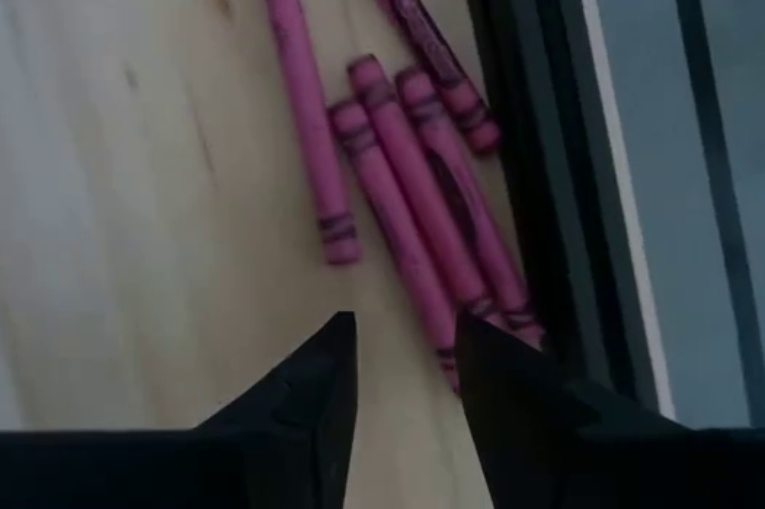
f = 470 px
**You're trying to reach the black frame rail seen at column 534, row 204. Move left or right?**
Right, that's it.

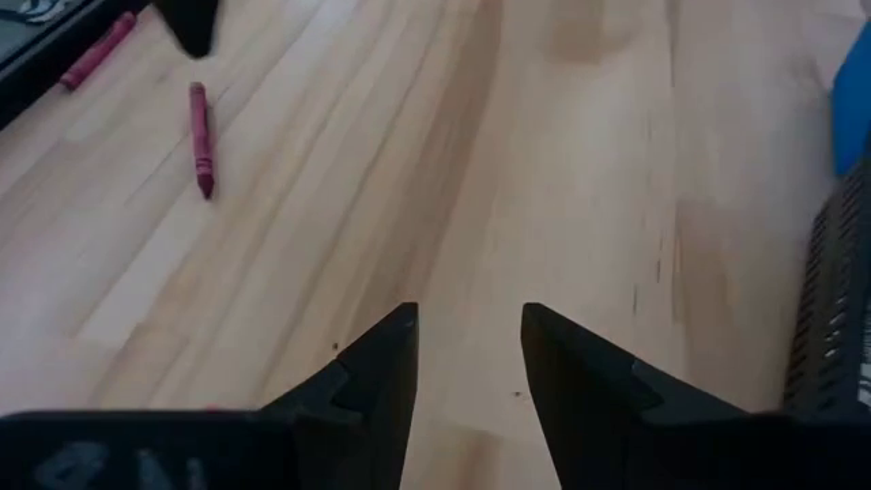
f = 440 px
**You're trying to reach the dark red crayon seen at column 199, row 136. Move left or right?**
Left, that's it.

